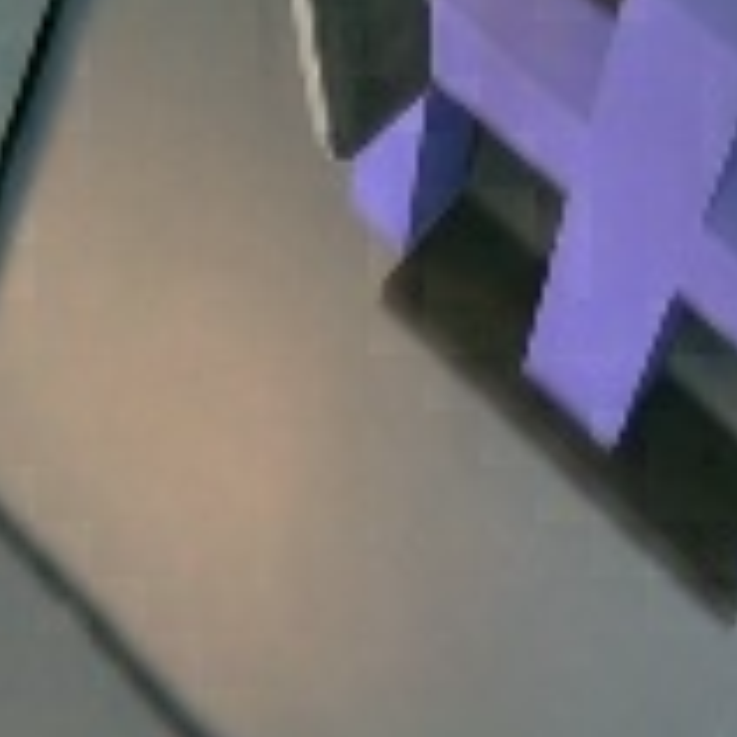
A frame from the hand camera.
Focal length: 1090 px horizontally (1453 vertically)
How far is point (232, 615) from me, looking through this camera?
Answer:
38.0 cm
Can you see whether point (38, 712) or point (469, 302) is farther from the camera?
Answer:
Point (38, 712)
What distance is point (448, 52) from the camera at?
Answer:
26.6 cm
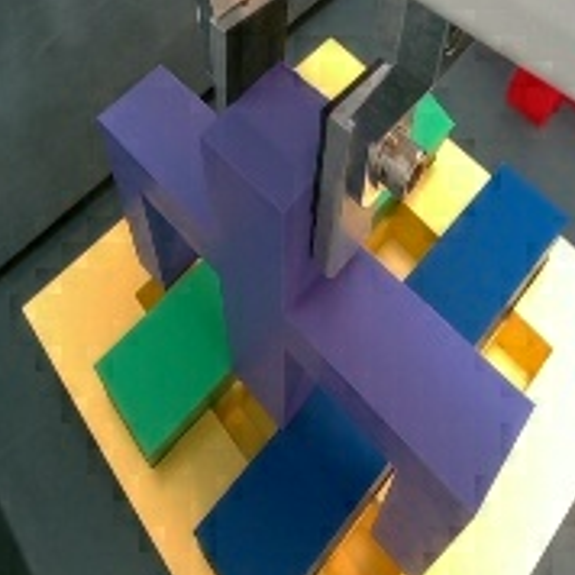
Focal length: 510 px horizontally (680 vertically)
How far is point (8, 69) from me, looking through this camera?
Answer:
31.1 cm
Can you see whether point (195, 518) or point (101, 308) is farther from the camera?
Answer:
Point (101, 308)
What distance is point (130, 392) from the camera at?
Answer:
20.5 cm
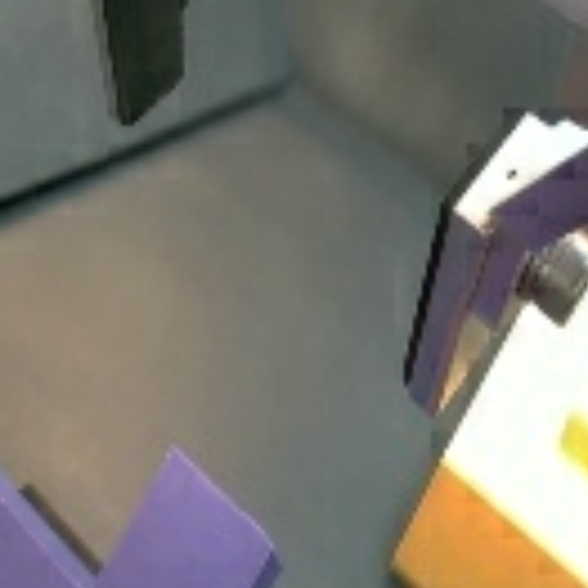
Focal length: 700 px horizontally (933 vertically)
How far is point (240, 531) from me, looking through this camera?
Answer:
15.9 cm
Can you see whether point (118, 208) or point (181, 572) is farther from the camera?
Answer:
Point (118, 208)
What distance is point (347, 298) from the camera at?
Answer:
42.6 cm
